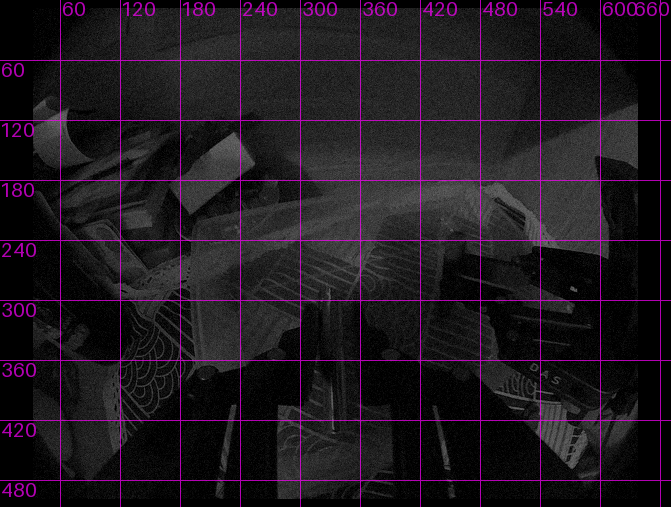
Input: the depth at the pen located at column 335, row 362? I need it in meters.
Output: around 0.098 metres
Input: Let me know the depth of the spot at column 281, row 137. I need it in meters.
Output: around 0.223 metres
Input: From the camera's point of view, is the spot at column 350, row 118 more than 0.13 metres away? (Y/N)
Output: Y
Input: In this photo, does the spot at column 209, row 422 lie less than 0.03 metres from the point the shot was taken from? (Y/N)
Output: N
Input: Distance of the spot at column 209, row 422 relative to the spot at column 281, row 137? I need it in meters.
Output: around 0.249 metres
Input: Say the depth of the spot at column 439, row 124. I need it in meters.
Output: around 0.259 metres
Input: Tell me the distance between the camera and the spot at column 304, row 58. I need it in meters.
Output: around 0.162 metres
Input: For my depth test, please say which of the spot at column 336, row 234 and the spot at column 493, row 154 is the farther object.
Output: the spot at column 493, row 154
